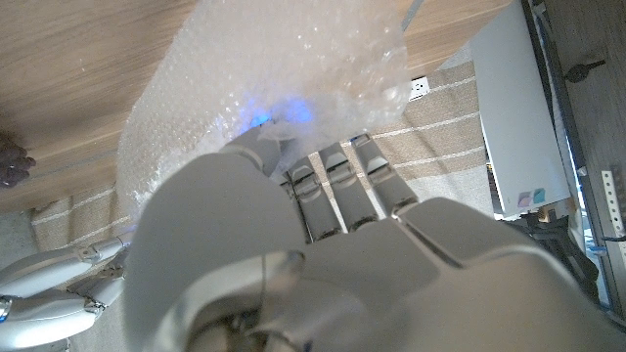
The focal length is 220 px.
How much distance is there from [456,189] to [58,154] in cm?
107.6

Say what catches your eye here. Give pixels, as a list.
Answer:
- sheet (245, 98)

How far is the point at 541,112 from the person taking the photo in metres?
1.33

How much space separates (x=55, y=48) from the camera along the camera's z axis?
218 mm

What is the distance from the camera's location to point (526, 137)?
1.33m

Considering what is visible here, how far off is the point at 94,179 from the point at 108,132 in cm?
40.0

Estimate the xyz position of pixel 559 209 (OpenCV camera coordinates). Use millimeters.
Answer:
(1584, 161, 1371)

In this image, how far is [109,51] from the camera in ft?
0.79

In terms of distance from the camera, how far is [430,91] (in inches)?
28.56

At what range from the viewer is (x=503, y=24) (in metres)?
1.31

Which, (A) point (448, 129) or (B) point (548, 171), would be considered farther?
(B) point (548, 171)

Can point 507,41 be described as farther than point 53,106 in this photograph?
Yes

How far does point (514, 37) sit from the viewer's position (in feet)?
4.30

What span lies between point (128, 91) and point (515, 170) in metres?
1.85

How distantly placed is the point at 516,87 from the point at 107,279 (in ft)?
6.43

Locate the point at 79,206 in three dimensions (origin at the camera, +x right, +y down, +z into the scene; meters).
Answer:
(-0.838, 0.084, 0.797)

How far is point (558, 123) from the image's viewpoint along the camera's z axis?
132.8cm

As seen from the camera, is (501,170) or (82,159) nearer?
(82,159)
